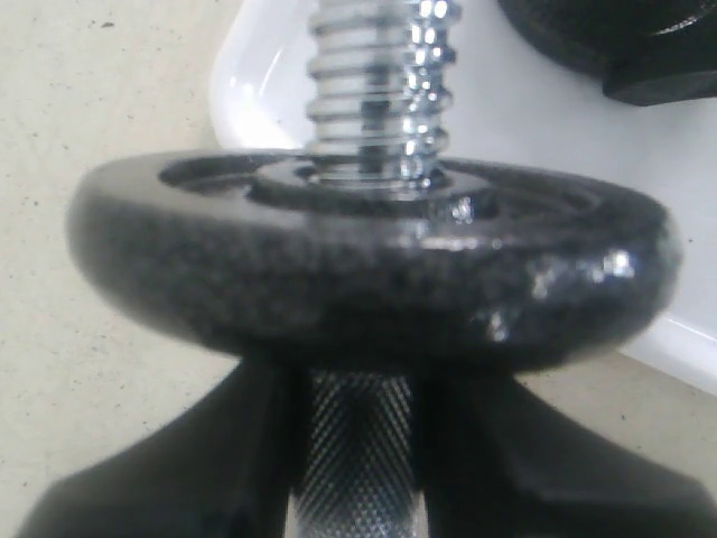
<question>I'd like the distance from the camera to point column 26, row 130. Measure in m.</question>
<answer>0.18 metres.</answer>
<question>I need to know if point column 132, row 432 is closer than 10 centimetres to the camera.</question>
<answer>No.</answer>
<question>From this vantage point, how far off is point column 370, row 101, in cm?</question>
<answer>10 centimetres.</answer>
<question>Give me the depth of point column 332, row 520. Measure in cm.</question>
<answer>10 centimetres.</answer>
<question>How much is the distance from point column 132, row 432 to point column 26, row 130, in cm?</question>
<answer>10 centimetres.</answer>
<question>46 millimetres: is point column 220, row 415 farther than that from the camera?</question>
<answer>Yes.</answer>
